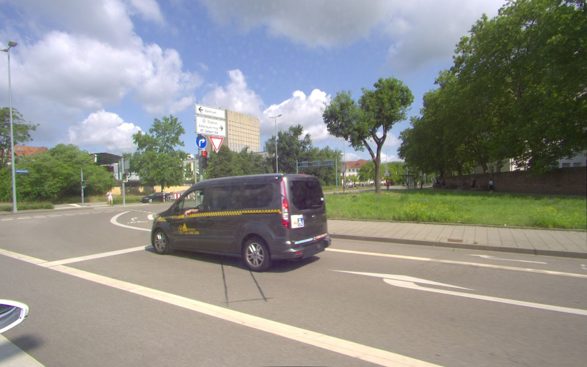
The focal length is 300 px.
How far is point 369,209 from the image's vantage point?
46.5 ft

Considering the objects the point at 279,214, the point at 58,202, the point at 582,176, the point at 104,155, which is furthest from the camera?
the point at 104,155

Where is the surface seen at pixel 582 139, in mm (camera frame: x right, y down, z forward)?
(24297, -3992, 25263)

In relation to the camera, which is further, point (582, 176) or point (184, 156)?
point (184, 156)

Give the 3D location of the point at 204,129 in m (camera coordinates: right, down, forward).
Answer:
(-4.17, -2.65, 13.98)

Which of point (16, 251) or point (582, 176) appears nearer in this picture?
point (16, 251)

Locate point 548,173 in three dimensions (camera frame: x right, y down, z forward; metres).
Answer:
(24.52, -1.40, 28.87)

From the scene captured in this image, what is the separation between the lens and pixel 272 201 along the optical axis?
541 centimetres

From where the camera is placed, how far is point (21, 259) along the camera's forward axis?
22.3ft

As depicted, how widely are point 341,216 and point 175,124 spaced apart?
52373mm

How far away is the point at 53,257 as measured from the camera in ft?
23.3

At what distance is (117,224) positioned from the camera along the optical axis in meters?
13.9

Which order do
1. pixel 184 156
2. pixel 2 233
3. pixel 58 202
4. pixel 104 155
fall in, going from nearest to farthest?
1. pixel 2 233
2. pixel 58 202
3. pixel 184 156
4. pixel 104 155

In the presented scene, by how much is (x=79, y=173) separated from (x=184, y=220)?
43278 millimetres

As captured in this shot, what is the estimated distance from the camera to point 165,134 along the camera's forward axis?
2323 inches

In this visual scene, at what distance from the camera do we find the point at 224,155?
237 ft

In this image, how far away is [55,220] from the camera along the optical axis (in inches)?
610

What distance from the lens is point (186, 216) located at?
680cm

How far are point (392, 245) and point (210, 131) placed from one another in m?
9.86

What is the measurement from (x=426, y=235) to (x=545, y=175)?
2590 centimetres

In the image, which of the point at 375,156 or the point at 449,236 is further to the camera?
the point at 375,156

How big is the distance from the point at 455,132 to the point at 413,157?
51.7 feet

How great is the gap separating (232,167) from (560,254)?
2641 inches
